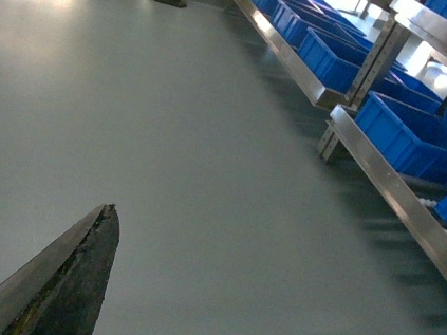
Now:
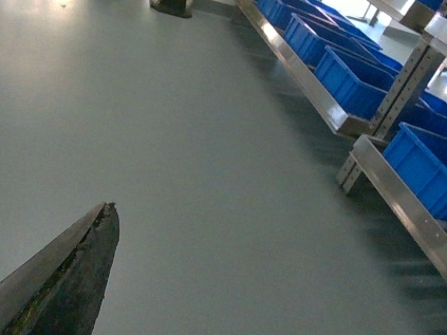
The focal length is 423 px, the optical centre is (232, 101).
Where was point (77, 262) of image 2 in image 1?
on the gripper
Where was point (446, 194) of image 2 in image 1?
[406, 150]
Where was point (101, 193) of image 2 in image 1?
[101, 153]
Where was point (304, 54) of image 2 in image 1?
[289, 36]
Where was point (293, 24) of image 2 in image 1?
[279, 10]
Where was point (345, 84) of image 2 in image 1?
[323, 60]
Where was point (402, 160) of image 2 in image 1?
[370, 123]
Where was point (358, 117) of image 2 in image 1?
[335, 91]
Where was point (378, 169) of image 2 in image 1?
[351, 134]
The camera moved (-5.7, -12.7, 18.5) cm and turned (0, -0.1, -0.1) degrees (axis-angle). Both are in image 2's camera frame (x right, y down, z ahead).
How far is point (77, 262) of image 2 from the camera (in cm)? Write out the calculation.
Same point in image 1: it moves with the camera, so can't triangulate
Depth by eye ≈ 8.1 cm
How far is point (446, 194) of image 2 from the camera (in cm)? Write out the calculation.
Same point in image 1: (406, 150)
Lens distortion: small
Without the rotation = (406, 150) rotated by (0, 0.1, 0.1) degrees = (407, 150)
Parallax in y = 150 − 194 = -44 px
Pixels from centre = 150 − 101 = 49 px
Depth = (focal length × move down − pixels from centre × move ahead) ÷ parallax = (423 × (-12.7) − 49 × 18.5) ÷ (-44) = (-5372.1 − 906.5) ÷ (-44) = -6278.6 ÷ (-44) = 142.7 cm
